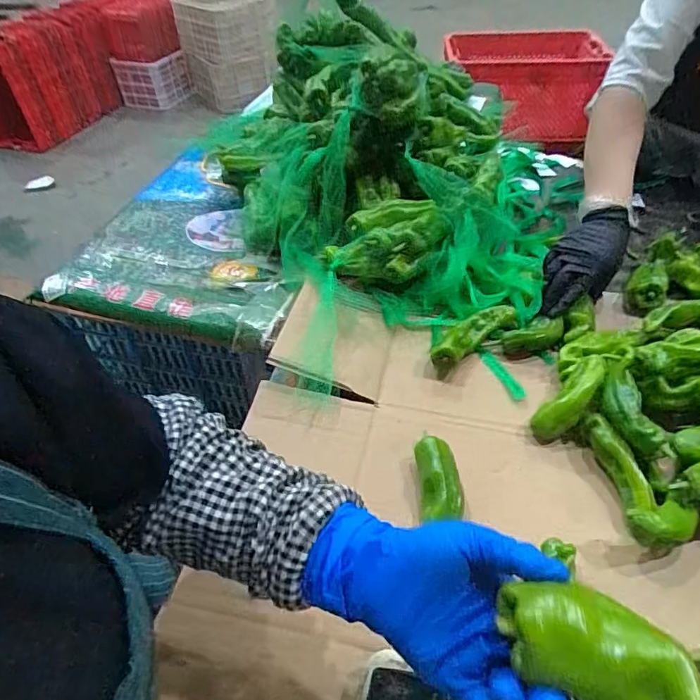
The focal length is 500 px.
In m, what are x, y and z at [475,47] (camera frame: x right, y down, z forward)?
(0.595, -1.439, 2.371)

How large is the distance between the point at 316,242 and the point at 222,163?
307 millimetres

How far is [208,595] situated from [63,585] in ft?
0.88

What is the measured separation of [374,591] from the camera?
12.03 inches

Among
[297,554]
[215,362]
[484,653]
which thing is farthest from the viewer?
[215,362]

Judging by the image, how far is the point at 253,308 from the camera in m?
0.77

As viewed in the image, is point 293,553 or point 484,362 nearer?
point 293,553

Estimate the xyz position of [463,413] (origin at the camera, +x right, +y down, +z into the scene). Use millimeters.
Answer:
(139, 78, 610)

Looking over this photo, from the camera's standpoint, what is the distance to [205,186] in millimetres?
1023

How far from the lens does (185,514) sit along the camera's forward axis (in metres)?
0.34

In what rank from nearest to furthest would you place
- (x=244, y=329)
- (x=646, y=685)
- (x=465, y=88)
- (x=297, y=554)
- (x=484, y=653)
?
(x=646, y=685) < (x=484, y=653) < (x=297, y=554) < (x=244, y=329) < (x=465, y=88)

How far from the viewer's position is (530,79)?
194.0cm

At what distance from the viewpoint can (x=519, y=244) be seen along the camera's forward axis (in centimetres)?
77.1

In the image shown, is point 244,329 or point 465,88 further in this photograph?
point 465,88

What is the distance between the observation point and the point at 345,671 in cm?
42.6

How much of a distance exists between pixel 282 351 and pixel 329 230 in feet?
0.88

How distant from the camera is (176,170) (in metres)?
1.08

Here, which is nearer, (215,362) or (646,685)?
(646,685)

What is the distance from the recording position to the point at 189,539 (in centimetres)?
34.7

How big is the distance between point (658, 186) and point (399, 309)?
0.66m

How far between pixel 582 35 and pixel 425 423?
2235 millimetres

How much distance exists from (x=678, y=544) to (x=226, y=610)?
432 millimetres

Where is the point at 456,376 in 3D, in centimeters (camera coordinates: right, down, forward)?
(13.8, 3.4, 64.7)
